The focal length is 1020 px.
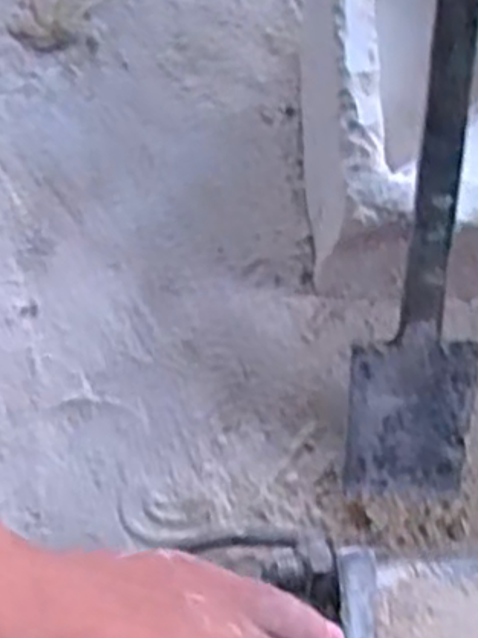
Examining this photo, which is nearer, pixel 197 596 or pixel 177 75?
pixel 197 596

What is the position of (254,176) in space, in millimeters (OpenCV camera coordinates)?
(9, -82, 587)

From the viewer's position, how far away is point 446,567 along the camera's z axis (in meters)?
0.408

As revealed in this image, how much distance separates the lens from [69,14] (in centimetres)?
61.1

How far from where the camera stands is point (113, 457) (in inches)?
21.09

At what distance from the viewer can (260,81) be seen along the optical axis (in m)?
0.612

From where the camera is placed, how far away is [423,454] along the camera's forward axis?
530 mm

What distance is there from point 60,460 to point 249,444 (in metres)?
0.101

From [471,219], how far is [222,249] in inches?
5.79

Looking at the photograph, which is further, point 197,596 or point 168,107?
point 168,107

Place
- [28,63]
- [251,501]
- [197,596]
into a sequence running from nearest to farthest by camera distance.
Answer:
1. [197,596]
2. [251,501]
3. [28,63]

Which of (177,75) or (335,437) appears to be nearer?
(335,437)

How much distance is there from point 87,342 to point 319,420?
0.132 m

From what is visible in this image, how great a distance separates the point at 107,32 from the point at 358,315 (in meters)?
0.228

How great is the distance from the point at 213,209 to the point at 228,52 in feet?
0.356

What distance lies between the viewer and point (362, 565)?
405mm

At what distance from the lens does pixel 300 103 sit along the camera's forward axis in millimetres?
608

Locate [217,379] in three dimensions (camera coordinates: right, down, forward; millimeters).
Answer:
(-12, 33, 557)

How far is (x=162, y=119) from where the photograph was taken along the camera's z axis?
0.597 m

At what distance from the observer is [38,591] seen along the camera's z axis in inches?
10.96

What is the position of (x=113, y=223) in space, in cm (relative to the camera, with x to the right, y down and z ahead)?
(-7.0, -5.3, 56.7)

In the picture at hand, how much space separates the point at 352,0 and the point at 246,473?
0.251 meters

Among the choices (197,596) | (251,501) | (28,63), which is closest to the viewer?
(197,596)
